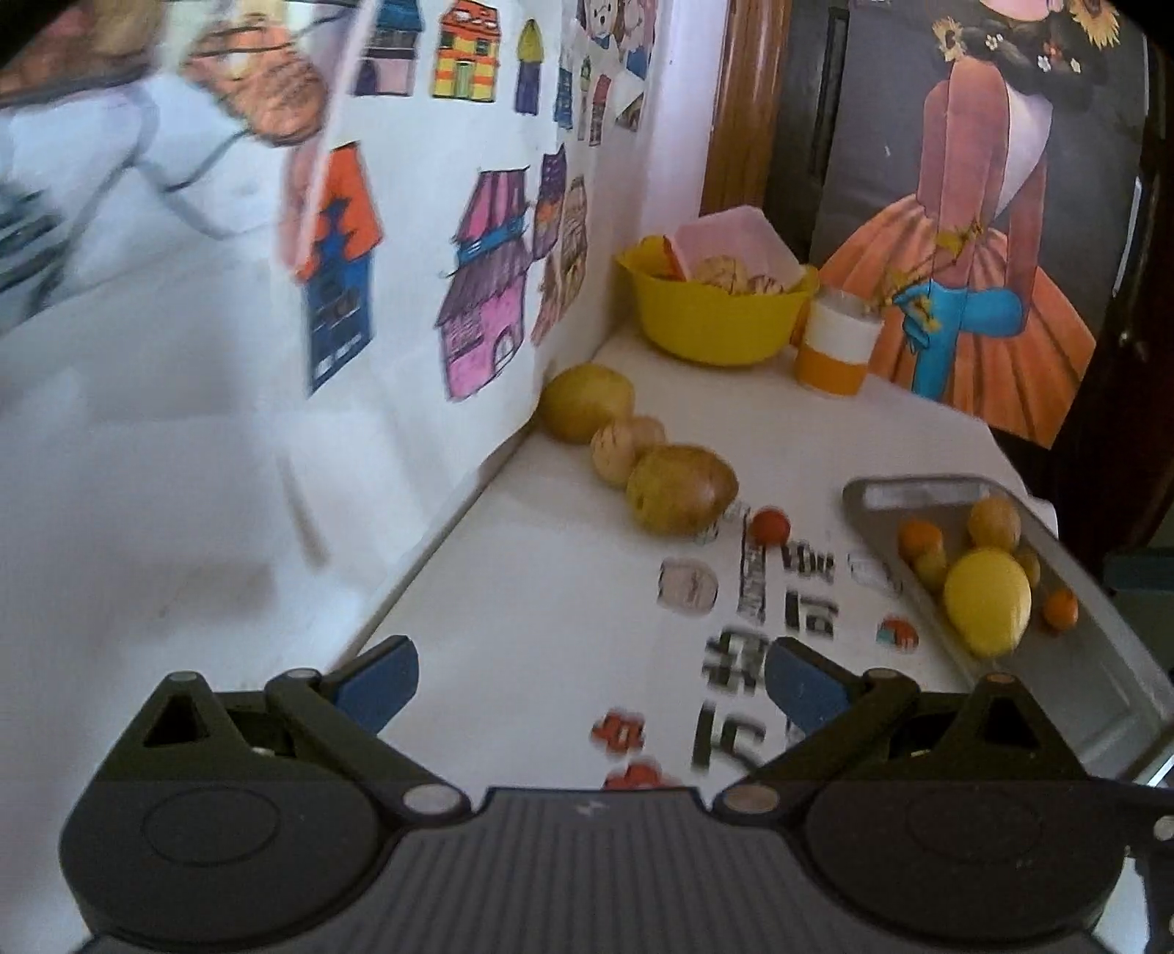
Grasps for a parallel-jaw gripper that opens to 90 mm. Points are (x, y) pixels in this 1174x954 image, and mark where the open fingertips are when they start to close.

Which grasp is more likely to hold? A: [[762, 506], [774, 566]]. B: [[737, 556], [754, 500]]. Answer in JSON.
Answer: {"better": "A", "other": "slips"}

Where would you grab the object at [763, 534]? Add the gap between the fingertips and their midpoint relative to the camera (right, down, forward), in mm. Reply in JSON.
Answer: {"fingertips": [[760, 505], [773, 567]], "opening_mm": 60, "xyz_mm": [107, 16, 319]}

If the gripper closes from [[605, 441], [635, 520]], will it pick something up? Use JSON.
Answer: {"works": false, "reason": "slips"}

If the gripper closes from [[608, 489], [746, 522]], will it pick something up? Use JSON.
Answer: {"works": true}

